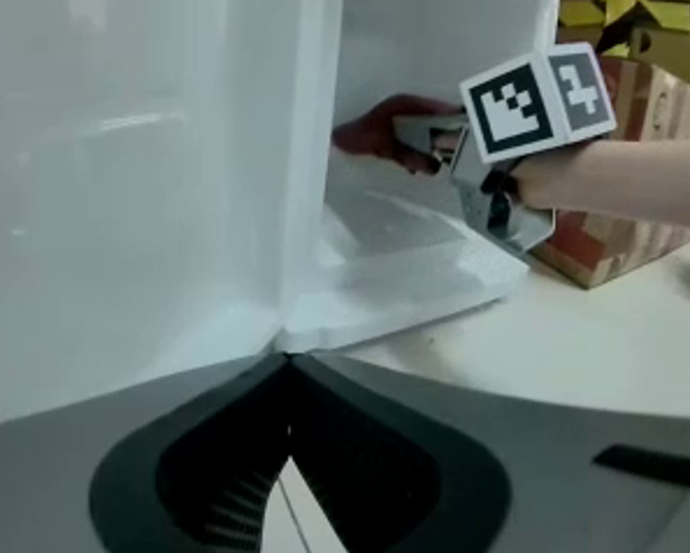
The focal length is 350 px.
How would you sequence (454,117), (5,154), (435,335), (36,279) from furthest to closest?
(435,335), (454,117), (36,279), (5,154)

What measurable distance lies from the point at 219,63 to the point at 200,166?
0.189ft

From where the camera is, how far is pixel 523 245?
28.8cm

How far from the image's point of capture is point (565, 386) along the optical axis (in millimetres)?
340

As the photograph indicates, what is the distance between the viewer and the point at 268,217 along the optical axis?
0.22m

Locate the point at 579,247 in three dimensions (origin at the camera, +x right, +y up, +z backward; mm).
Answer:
(337, 27, -472)

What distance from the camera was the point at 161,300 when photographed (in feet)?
0.64

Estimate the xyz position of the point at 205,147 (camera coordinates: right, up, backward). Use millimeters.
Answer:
(-76, 68, -171)

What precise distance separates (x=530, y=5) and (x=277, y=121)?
0.30 metres

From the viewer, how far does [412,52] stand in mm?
390

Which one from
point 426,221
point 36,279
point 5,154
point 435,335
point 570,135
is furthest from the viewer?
point 426,221

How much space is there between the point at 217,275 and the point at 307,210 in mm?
77

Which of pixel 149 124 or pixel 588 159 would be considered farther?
pixel 588 159

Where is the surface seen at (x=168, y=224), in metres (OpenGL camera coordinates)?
(-0.095, 0.025, -0.174)

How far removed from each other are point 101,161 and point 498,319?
40.1 centimetres

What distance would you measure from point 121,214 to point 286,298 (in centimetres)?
14.3

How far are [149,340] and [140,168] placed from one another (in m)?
0.11

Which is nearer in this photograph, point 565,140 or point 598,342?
point 565,140

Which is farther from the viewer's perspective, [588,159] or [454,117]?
[454,117]

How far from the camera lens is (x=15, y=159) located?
8.7 cm

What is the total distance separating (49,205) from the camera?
0.11 meters

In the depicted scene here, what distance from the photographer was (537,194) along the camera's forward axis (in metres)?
0.25

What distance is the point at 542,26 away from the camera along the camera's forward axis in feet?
0.90
